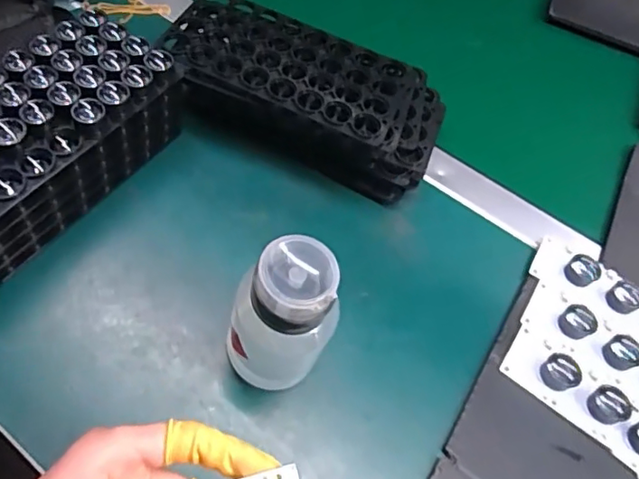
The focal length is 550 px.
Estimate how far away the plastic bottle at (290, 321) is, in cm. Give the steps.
Edge pixels: (324, 244), (243, 380)
Actual size: about 9.5 cm
Size in the image = sqrt((324 - 243)^2 + (380 - 244)^2) = 158 px
Distance from the camera = focal length * actual size / size in the image = 550 * 9.5 / 158 = 33.1 cm
